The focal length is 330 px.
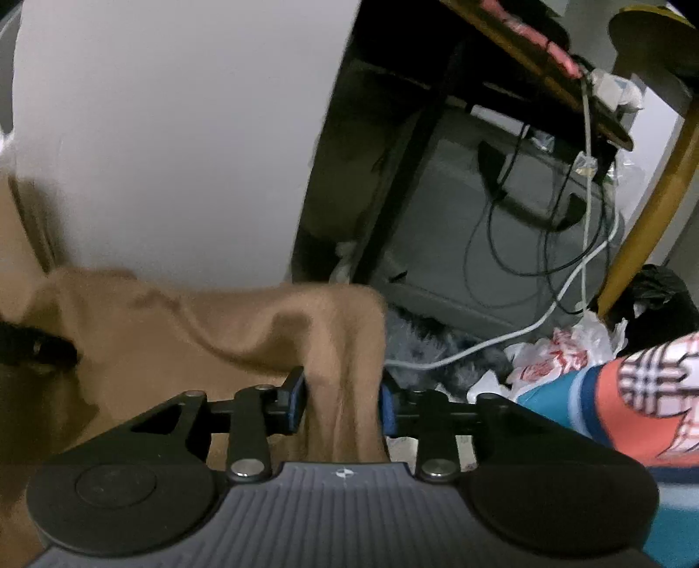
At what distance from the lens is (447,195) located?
0.360 m

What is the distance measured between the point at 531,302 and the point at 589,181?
0.184 meters

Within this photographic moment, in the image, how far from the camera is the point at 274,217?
0.205 m

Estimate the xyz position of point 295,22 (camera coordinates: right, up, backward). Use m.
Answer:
(-0.026, 0.142, -0.122)

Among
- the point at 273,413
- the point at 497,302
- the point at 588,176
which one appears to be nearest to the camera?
the point at 273,413

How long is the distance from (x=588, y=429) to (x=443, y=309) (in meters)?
0.335

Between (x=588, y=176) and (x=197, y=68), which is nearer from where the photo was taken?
(x=197, y=68)

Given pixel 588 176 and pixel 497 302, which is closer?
pixel 588 176

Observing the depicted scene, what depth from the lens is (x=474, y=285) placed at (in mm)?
413

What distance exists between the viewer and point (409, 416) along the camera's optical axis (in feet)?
0.285

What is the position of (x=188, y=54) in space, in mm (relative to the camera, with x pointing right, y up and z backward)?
(-84, 128, -121)

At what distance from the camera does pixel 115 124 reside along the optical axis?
13.4 centimetres

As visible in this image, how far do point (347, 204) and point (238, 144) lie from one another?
1.033ft

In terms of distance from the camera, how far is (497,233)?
0.365 m

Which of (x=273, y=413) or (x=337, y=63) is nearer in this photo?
(x=273, y=413)

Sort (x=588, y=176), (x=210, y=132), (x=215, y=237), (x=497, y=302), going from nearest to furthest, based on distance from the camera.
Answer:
(x=210, y=132)
(x=215, y=237)
(x=588, y=176)
(x=497, y=302)

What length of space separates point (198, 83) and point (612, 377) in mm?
260

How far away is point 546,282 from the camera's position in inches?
14.56

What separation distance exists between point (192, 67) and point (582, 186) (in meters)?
0.425

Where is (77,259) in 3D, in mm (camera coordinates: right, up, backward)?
(-204, 28, -183)

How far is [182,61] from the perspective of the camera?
123 millimetres

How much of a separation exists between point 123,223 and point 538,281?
1.476 feet

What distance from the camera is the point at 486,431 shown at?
0.070m
